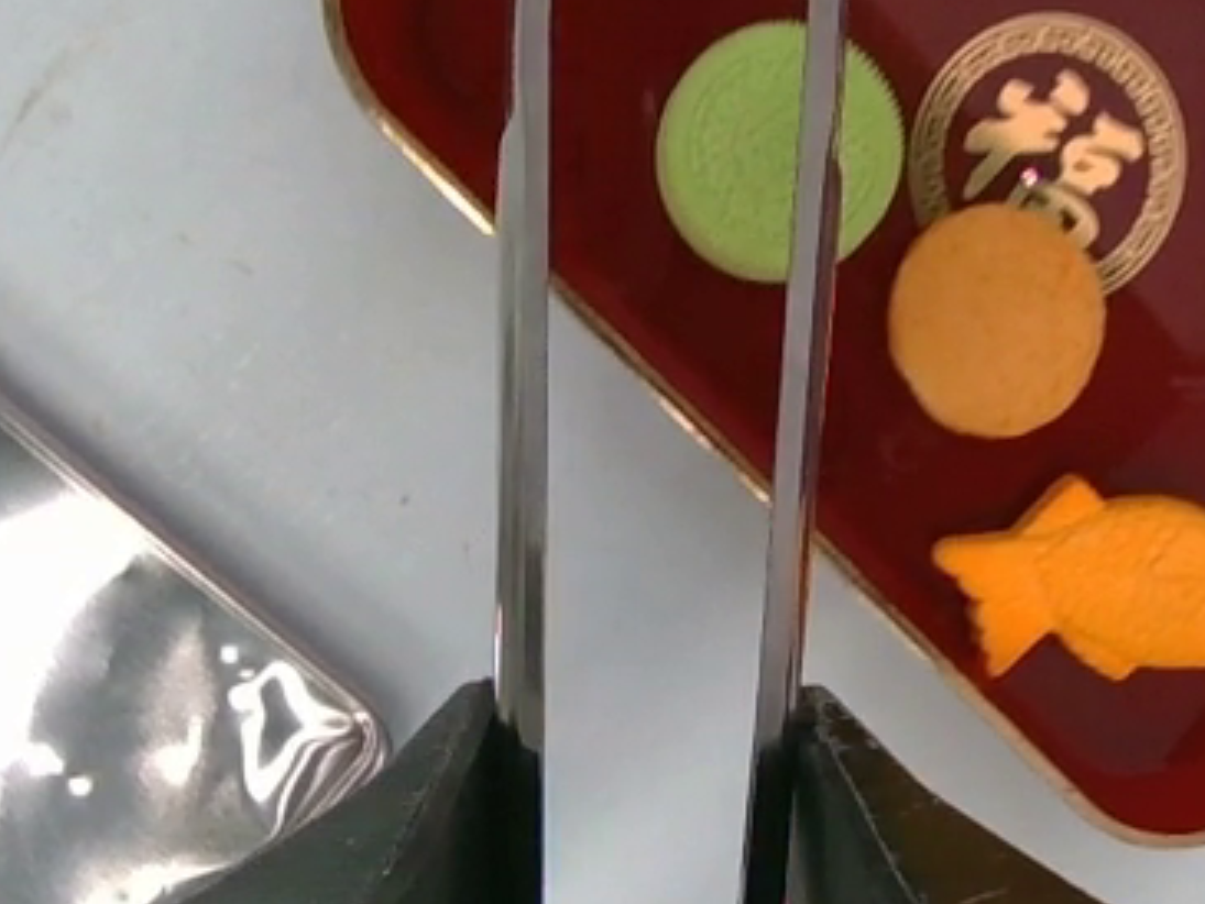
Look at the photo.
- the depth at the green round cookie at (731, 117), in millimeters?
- 229mm or so.
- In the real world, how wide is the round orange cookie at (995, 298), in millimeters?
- roughly 42mm
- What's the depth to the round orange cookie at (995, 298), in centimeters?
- Roughly 24cm from the viewpoint.
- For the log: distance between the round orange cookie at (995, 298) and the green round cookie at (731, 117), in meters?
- That's roughly 0.06m.
